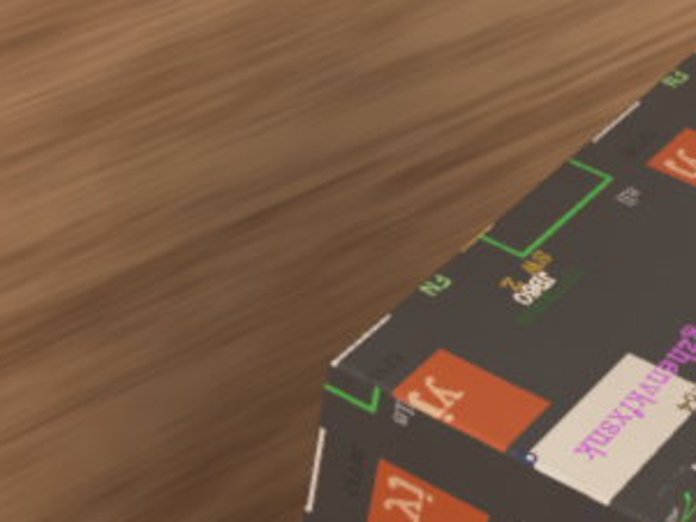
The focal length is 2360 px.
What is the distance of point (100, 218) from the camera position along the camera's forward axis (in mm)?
499

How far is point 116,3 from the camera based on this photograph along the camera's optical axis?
0.468 meters

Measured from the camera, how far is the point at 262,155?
530mm

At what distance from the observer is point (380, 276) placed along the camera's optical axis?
1.939 ft

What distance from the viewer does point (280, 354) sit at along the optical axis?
0.577m

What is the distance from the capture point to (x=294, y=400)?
0.593 metres

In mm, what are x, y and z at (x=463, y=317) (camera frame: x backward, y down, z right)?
(-410, 10, 20)

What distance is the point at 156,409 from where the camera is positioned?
1.807 feet

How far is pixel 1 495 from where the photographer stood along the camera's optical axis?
1.720 feet
